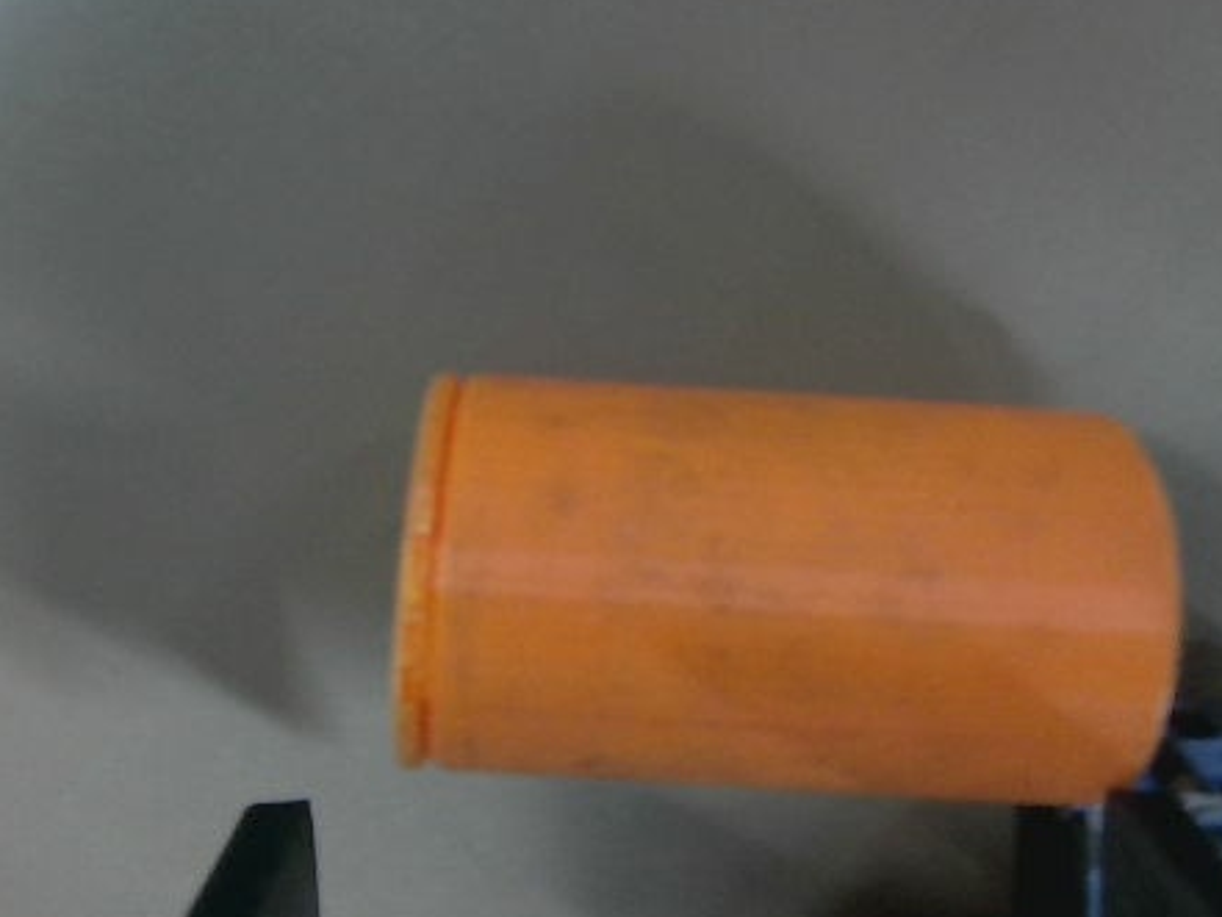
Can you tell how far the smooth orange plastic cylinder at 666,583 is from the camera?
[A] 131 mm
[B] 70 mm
A
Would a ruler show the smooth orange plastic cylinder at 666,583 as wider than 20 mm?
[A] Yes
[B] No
A
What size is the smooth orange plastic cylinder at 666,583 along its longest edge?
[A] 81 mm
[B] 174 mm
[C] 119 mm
A
